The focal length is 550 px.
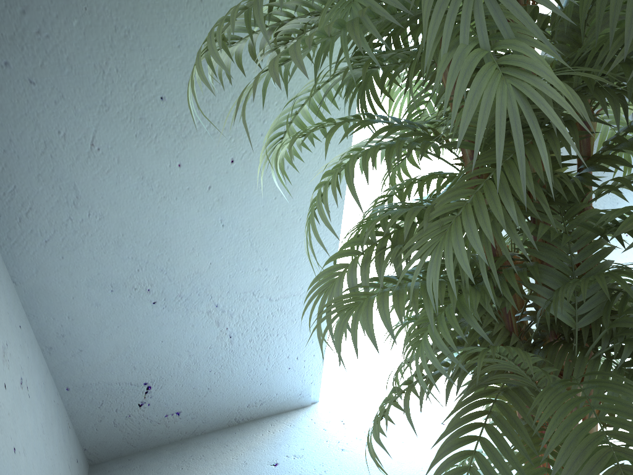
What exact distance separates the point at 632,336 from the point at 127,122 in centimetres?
130

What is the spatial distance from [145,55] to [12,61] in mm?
309

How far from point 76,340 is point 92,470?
2.75 ft

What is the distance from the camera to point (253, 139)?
5.54 feet

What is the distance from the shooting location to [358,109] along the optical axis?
1.05 meters

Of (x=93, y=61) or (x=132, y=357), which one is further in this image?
(x=132, y=357)

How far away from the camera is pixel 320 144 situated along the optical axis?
179 centimetres

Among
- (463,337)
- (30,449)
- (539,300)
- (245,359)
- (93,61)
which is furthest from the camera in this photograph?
(245,359)

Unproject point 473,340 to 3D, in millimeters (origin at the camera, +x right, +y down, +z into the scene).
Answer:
(265, 174, 925)

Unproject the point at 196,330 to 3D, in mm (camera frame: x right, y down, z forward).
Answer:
(-474, 367, 2162)

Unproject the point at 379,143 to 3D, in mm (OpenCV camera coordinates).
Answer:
(99, -148, 865)

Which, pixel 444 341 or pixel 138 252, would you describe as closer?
pixel 444 341

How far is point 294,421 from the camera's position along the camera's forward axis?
2650 millimetres

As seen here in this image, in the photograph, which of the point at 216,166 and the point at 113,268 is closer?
the point at 216,166

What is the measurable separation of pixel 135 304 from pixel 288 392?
102 cm

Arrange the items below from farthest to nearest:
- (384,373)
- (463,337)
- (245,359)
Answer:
1. (384,373)
2. (245,359)
3. (463,337)

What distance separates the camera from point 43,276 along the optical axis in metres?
1.75

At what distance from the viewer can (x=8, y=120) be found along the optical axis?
55.3 inches

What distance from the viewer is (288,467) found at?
223 cm

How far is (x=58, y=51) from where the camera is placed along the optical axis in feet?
4.40

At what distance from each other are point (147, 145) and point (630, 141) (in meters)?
1.23

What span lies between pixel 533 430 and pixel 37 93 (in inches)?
53.2

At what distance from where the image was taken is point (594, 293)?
0.83 meters
